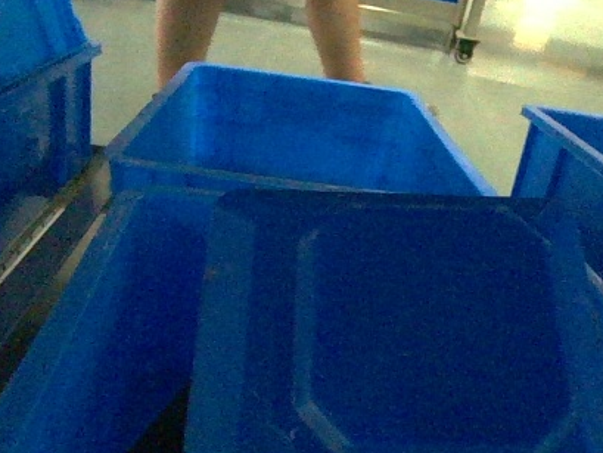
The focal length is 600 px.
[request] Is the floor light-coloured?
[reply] Yes, the floor is light-coloured.
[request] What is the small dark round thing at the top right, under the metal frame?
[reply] A caster wheel.
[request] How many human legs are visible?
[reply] Two legs are visible.
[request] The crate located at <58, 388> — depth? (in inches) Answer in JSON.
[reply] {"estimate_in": 9.8}
